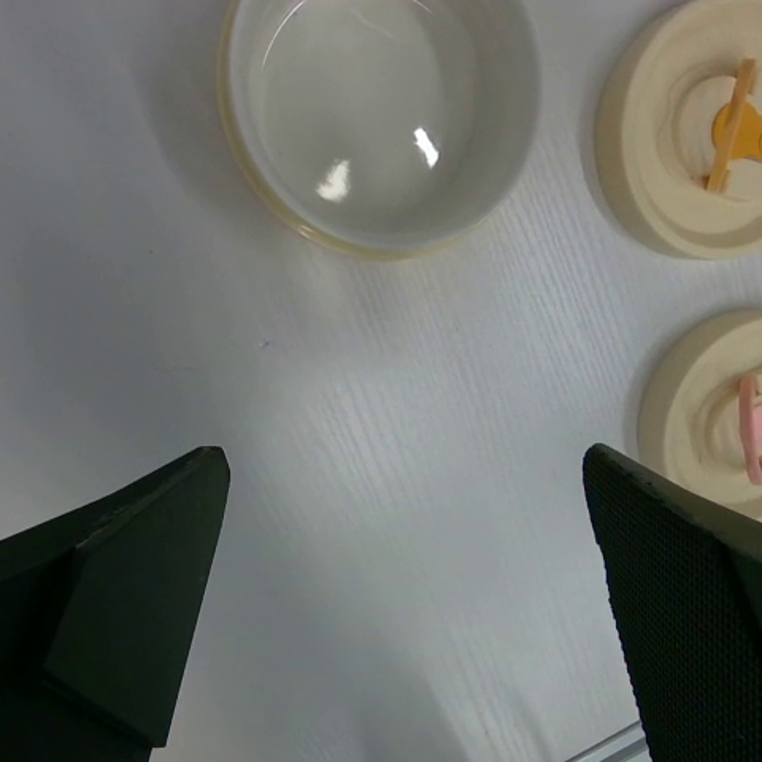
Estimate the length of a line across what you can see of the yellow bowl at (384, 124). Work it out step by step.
True size ≈ 10.8 cm
Edge pixels: (226, 130), (535, 130)
Apparent size = 535 − 226 = 309 px
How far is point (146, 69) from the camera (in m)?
0.234
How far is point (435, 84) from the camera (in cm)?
25.0
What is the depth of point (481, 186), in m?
0.235
